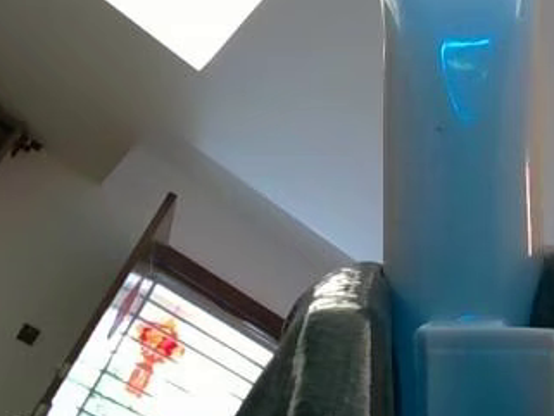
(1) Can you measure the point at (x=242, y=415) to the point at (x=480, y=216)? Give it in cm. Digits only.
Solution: 4.1
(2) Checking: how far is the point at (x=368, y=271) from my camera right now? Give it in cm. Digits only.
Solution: 9.7
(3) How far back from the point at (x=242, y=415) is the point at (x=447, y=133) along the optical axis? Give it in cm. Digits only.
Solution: 2.1
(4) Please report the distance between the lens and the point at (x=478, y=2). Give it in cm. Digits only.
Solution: 9.6
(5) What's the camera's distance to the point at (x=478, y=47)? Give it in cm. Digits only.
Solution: 9.5
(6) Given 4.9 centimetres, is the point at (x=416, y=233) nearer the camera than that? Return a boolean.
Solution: False
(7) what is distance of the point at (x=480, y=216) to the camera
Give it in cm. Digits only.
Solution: 9.0
